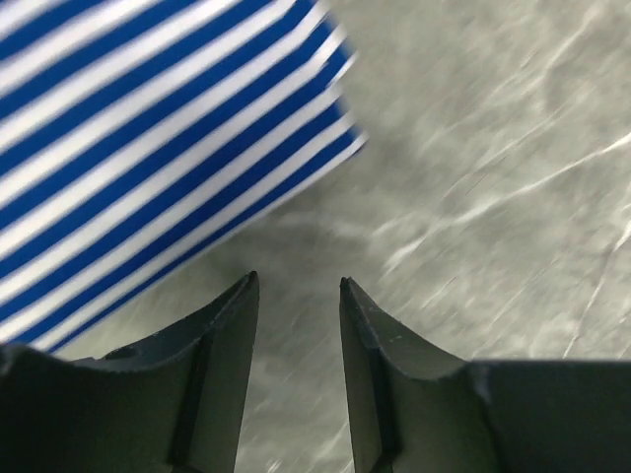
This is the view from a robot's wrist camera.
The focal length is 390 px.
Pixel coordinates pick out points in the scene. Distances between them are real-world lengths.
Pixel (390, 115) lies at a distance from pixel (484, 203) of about 0.064m.
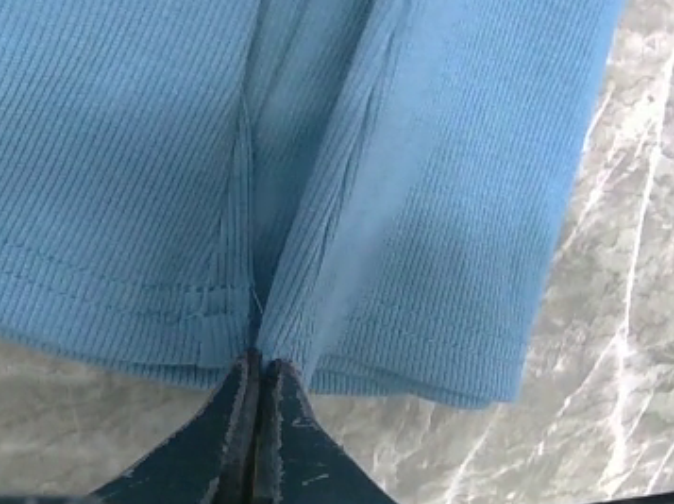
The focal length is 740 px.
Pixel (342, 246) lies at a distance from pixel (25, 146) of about 0.071m.
